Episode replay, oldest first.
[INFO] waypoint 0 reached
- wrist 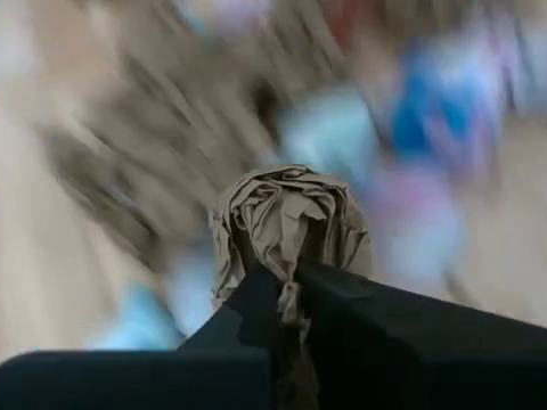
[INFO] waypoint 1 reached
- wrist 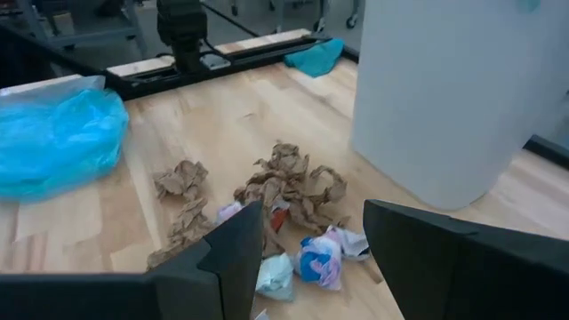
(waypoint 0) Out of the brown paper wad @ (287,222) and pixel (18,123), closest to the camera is the brown paper wad @ (287,222).
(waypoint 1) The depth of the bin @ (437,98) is 11.4 in.
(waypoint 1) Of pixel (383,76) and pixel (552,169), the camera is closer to pixel (383,76).
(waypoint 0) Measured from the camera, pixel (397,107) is 6.1 in away.
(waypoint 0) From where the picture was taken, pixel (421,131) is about 5.8 in away.
